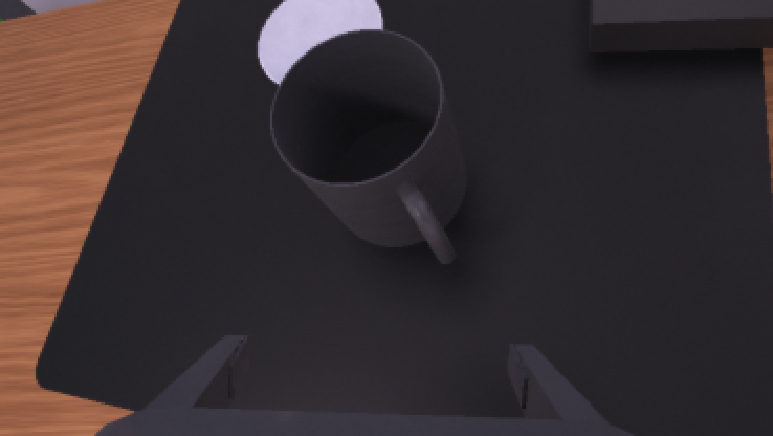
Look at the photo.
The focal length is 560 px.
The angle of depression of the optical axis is 66 deg.
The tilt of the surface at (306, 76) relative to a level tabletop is 90 deg.
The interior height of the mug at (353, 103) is 9.9 cm.
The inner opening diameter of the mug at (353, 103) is 8.8 cm.
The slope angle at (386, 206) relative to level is 90 deg.
